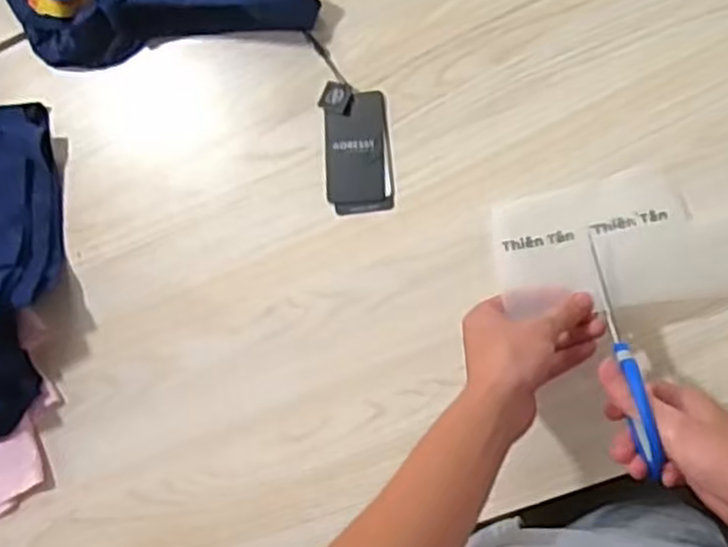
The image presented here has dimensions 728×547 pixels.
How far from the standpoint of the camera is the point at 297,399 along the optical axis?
25.96 inches

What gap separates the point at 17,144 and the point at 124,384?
226 millimetres

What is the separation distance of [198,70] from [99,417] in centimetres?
31.0

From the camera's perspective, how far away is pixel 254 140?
67.8cm

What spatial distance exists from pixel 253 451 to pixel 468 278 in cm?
22.8

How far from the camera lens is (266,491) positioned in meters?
0.660

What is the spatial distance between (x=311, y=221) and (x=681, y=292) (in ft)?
0.980

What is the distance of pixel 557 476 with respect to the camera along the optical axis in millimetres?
616

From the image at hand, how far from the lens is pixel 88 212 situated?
0.714m

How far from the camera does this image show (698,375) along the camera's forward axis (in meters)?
0.600

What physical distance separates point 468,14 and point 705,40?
183 millimetres

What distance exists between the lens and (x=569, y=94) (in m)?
0.622

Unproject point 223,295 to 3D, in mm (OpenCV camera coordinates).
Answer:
(-116, 20, 684)

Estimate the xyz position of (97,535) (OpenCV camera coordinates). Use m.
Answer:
(-0.225, 0.224, 0.689)

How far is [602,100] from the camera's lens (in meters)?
0.618

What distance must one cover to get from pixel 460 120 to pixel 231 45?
0.671 feet

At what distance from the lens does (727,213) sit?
59.8cm

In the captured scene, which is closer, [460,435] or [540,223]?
[460,435]

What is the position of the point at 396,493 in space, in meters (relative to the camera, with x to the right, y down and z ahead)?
(0.019, 0.122, 0.440)

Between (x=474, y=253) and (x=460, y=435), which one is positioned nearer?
(x=460, y=435)
